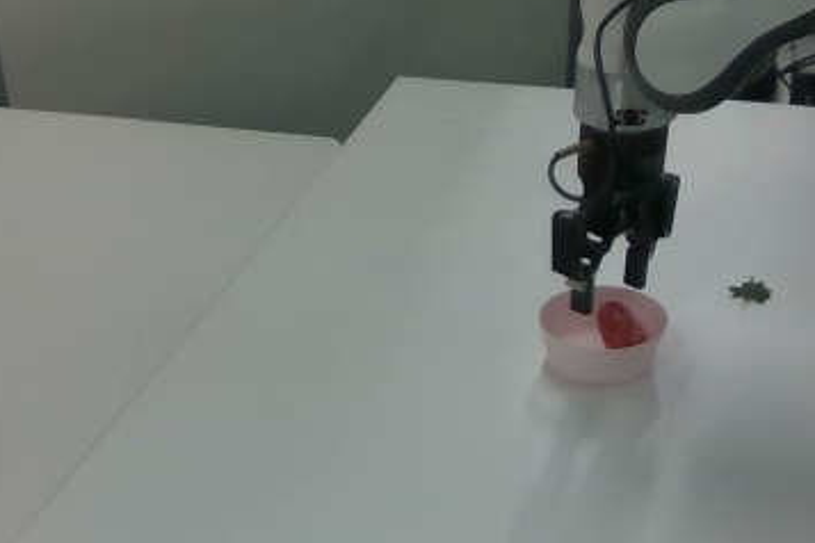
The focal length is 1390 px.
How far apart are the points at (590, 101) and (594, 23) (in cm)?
6.3
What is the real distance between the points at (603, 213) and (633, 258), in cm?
9.6
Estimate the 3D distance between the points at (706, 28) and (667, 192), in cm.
28.4
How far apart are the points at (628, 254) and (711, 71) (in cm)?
30.7
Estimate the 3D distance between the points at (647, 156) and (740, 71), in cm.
18.1
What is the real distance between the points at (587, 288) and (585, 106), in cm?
16.6
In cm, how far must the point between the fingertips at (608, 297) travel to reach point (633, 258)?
4.3
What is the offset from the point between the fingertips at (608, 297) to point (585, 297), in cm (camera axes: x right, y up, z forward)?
-2.8, -0.4, -3.5
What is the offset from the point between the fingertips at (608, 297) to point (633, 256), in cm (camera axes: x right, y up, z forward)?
2.4, 3.8, 0.2
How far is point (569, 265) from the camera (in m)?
1.218
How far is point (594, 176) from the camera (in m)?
1.188
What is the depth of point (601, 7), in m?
1.104
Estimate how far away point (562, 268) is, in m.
1.223
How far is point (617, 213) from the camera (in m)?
1.207
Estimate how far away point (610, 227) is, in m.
1.212
